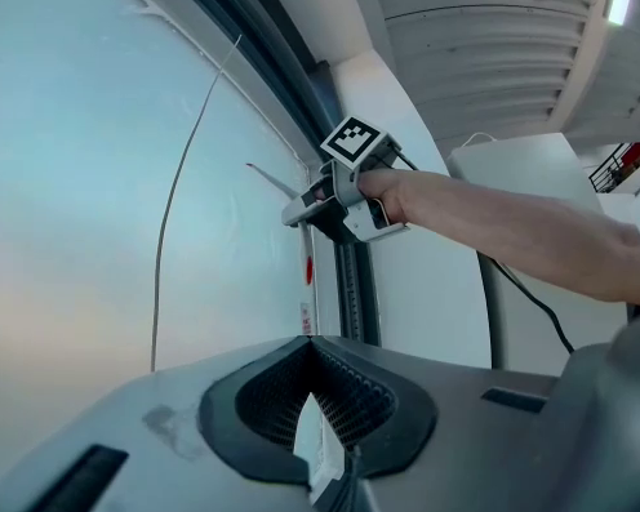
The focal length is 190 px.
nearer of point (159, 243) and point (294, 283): Point (159, 243).
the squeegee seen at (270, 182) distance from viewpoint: 31.9 centimeters.
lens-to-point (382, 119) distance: 54.8 centimeters.
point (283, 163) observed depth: 37.5 centimeters.
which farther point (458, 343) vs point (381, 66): Point (381, 66).
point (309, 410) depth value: 31.2 centimeters.
